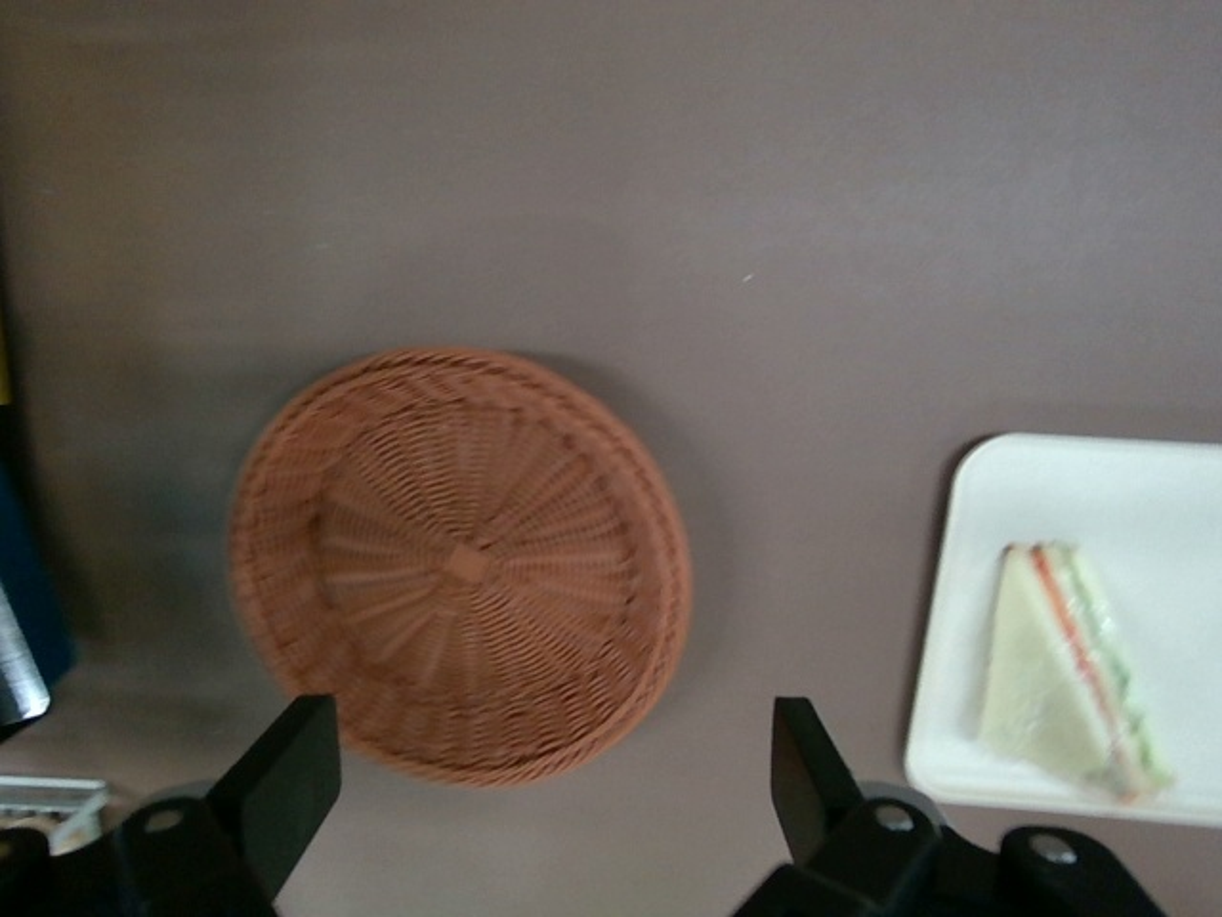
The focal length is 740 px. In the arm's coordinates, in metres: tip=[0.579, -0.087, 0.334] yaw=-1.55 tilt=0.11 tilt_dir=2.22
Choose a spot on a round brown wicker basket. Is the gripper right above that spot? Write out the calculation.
Round brown wicker basket: at (459, 566)
Spot straight below the gripper: (634, 451)
Offset right in the picture ≈ -0.122 m
Offset up in the picture ≈ -0.090 m
Picture right, in the arm's axes = (cos(yaw), sin(yaw)) = (cos(-1.55), sin(-1.55)) = (0.021, -1.000)
Picture up, in the arm's axes = (-sin(yaw), cos(yaw)) = (1.000, 0.021)
Move = offset right × picture right + offset up × picture up = -0.122 × (0.021, -1.000) + (-0.090) × (1.000, 0.021) = (-0.093, 0.120) m
New position = tip + move = (0.579, -0.087) + (-0.093, 0.120) = (0.486, 0.033) m
Distance to move = √((-0.093)² + 0.120²) = 0.152 m
Lined up (within 0.02 m)? 0.152 ≥ 0.02, so no
